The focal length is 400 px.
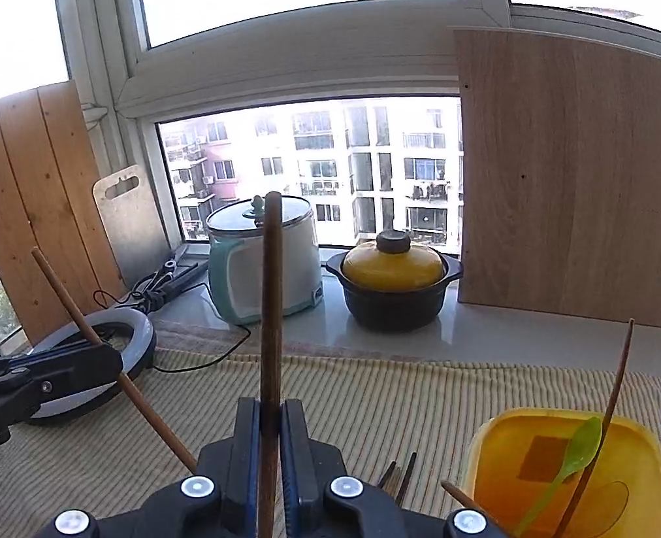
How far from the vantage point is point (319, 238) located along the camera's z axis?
0.782 metres

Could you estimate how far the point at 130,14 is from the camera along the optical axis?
593mm

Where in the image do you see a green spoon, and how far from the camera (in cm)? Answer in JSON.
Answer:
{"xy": [566, 469], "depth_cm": 21.9}

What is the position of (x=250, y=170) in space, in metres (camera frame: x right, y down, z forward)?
(-0.152, -0.195, 0.761)

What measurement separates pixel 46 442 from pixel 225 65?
636mm

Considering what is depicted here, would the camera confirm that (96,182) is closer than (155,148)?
Yes

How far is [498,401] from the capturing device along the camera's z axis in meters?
0.417

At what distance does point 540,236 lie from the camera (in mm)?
535

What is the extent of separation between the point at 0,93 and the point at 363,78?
2.098 feet

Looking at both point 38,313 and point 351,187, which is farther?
point 351,187

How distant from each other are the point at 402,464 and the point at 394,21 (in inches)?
22.37

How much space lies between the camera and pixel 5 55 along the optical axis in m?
0.485

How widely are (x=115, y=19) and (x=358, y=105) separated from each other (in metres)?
0.504

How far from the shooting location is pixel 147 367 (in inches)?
19.90

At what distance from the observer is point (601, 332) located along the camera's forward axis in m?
0.513

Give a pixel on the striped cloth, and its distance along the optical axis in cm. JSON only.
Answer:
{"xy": [390, 391], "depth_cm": 45.0}

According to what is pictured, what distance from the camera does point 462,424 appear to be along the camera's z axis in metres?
0.394

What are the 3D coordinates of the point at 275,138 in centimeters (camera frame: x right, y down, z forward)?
(-9.6, -24.3, 71.7)

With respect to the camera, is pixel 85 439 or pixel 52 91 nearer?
pixel 85 439
